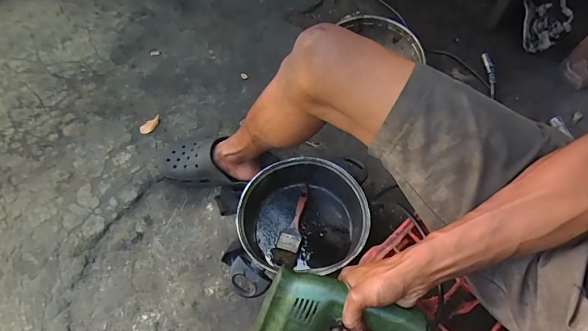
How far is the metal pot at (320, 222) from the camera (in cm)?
73.4
